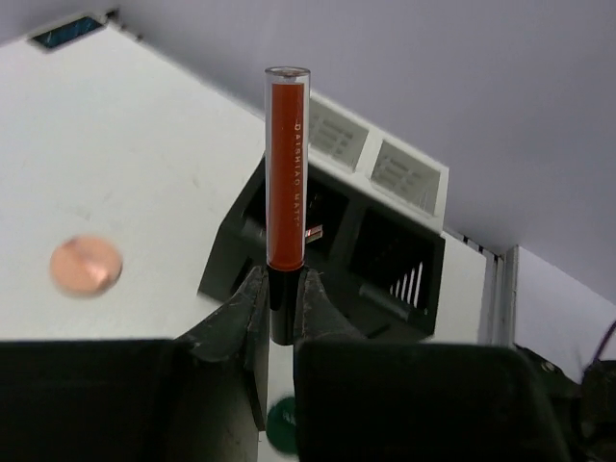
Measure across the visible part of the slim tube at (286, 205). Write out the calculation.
True span: about 1.3 cm
Opposite edges: (266, 205), (305, 205)
Apparent span = 305 - 266 = 39 px
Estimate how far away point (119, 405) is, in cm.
3.1
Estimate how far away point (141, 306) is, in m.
0.35
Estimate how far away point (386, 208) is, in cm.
35.5
